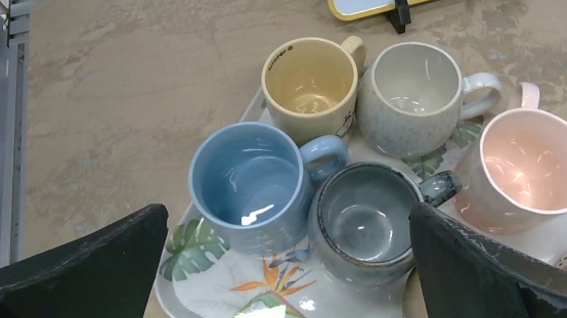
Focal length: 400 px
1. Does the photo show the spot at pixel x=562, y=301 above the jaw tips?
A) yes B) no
B
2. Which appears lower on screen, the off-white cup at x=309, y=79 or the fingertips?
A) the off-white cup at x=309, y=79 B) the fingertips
B
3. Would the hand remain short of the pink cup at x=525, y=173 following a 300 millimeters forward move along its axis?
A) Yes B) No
B
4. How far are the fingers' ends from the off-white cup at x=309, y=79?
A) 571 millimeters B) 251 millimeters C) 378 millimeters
B
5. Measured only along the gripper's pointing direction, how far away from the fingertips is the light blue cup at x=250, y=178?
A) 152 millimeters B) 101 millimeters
A
